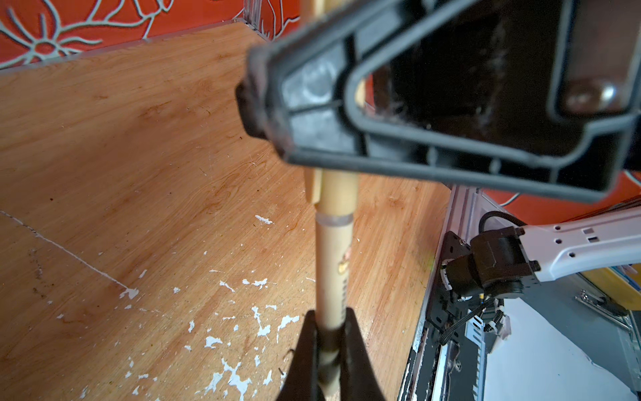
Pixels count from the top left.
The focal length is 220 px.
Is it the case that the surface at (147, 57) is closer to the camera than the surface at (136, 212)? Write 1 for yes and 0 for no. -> 0
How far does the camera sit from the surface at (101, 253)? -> roughly 26.9 centimeters
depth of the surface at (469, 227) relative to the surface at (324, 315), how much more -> roughly 45.9 centimeters
